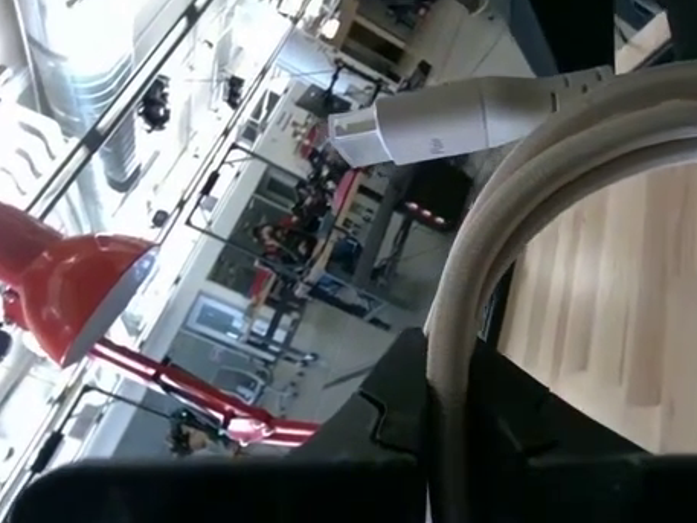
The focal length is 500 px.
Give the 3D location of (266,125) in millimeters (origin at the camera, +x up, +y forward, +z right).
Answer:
(1262, 4716, -749)

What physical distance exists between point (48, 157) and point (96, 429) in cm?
201.8

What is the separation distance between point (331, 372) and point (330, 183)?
168.4cm

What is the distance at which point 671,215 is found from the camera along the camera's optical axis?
47.9 centimetres

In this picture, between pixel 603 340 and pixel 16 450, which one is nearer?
pixel 603 340

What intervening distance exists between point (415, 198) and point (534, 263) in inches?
144.24

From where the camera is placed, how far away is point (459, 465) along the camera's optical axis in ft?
0.247

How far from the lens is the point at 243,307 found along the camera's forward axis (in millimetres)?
4325

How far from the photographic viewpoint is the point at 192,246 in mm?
4388

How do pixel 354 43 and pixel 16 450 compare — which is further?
pixel 354 43

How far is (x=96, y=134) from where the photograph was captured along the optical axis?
3357 millimetres

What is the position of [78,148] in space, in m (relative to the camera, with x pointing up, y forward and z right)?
(0.690, 3.209, -1.639)

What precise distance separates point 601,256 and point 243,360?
396.7cm

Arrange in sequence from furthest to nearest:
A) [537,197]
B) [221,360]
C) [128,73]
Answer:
[221,360] > [128,73] > [537,197]

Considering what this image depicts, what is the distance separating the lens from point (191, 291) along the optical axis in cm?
431.5

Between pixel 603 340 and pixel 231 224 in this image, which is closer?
pixel 603 340

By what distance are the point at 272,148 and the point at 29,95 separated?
2005 mm

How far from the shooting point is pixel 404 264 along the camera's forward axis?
436.4cm

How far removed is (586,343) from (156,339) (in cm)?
416.9

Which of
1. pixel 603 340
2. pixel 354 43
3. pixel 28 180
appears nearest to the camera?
pixel 603 340

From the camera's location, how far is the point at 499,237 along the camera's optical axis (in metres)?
0.085

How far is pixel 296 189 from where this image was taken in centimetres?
453.0

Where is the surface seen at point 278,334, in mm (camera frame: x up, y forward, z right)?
(-628, 4309, -585)
